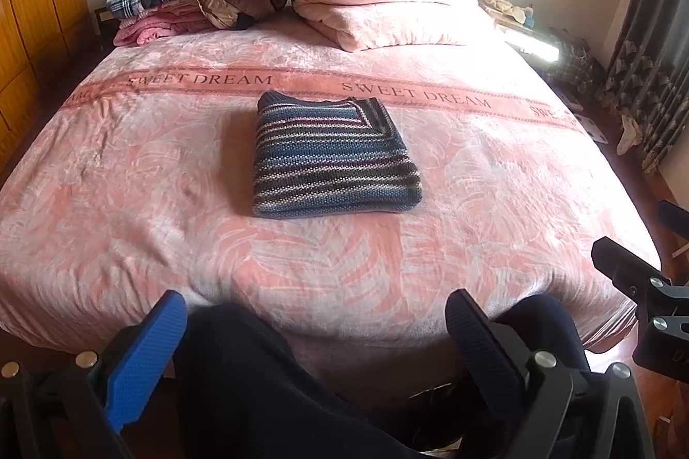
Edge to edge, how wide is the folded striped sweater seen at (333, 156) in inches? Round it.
Looks like 10 inches.
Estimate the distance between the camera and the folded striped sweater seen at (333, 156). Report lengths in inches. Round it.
20 inches.
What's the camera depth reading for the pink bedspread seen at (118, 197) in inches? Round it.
Close to 20 inches.
